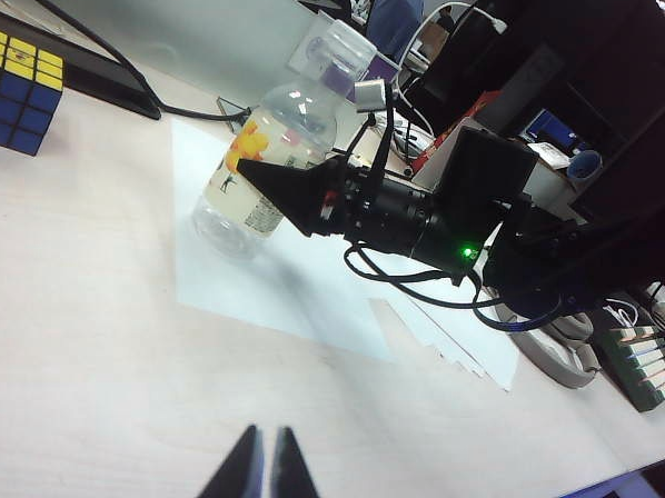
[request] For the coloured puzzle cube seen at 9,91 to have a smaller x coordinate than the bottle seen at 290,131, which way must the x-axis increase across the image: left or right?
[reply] right
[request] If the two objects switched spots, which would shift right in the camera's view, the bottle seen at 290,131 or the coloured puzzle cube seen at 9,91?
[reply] the coloured puzzle cube
